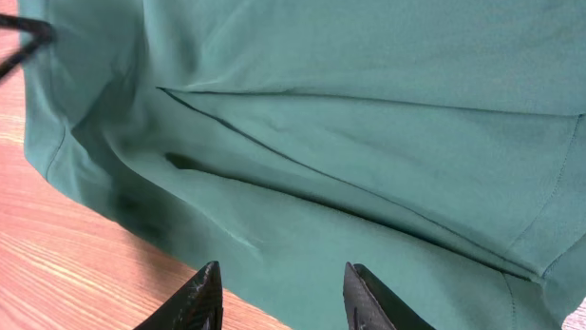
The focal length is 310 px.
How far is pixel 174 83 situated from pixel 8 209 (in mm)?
328

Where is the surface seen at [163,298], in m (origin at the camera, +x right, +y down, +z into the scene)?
(-0.125, 0.129, 0.296)

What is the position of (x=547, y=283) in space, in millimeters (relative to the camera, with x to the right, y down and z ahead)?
(144, 67, 174)

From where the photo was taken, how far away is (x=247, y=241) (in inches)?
9.63

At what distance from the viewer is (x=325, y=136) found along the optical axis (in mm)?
216

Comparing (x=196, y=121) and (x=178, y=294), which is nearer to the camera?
(x=178, y=294)

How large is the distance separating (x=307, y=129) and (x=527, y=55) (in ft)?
0.44

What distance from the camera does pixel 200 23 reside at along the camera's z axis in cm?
24.5

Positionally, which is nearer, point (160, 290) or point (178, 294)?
point (178, 294)

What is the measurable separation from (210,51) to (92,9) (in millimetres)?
134

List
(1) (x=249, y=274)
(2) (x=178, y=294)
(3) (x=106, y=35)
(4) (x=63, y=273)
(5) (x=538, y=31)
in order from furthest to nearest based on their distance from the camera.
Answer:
(4) (x=63, y=273) > (3) (x=106, y=35) > (1) (x=249, y=274) > (5) (x=538, y=31) > (2) (x=178, y=294)

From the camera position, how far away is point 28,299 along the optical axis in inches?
15.46

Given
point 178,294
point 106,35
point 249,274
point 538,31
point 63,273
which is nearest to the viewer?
point 178,294

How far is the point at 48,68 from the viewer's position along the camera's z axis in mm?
280

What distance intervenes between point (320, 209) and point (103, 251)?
253mm

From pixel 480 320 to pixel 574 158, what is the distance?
0.340ft

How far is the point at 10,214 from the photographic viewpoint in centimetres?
39.5

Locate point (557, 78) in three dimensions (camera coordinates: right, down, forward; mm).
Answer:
(138, -45, 161)

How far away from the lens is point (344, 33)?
0.659 ft

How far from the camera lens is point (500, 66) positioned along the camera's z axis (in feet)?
0.56

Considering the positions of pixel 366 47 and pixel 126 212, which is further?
pixel 126 212

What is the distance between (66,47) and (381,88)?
11.21 inches

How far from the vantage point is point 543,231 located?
17.0cm
